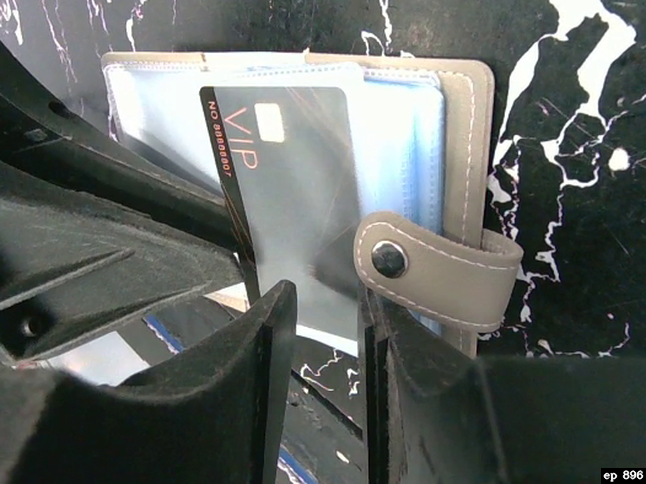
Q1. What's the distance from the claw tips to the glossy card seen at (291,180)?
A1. 3.5 centimeters.

